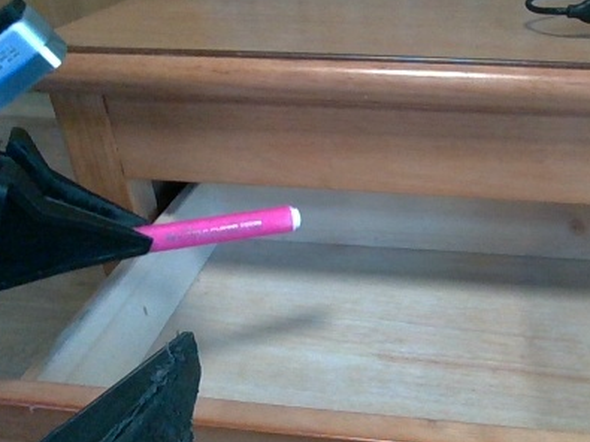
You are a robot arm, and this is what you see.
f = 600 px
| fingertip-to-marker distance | 23 cm |
